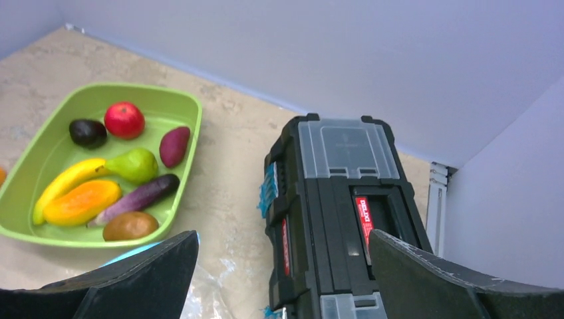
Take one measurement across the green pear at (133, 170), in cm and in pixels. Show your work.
True span ≈ 6.3 cm
Edge pixels: (126, 152), (139, 184)
Span in the image = √((139 − 126)² + (184 − 152)²) = 35 px
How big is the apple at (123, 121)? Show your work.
True span ≈ 7.4 cm
Edge pixels: (111, 134), (137, 108)
Span in the image = √((137 − 111)² + (134 − 108)²) = 37 px
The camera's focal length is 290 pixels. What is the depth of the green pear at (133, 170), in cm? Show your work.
Distance from the camera = focal length × true span ÷ span in the image = 290 × 6.3 ÷ 35 = 52.2 cm
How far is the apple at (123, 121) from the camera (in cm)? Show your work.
Distance from the camera = focal length × true span ÷ span in the image = 290 × 7.4 ÷ 37 = 58.0 cm
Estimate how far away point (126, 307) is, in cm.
7.9
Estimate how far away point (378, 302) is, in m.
0.314
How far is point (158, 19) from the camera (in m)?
0.720
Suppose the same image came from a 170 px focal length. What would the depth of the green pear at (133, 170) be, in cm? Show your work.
Distance from the camera = focal length × true span ÷ span in the image = 170 × 6.3 ÷ 35 = 30.6 cm
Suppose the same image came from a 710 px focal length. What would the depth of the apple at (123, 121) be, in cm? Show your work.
Distance from the camera = focal length × true span ÷ span in the image = 710 × 7.4 ÷ 37 = 142.0 cm
